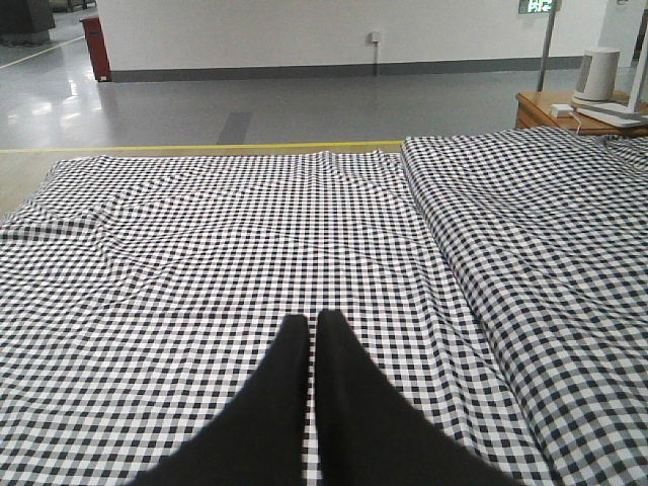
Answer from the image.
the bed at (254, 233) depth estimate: 107.3 cm
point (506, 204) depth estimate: 103.3 cm
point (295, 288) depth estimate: 89.5 cm
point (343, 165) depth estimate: 140.3 cm
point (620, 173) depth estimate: 106.5 cm
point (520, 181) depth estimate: 111.0 cm
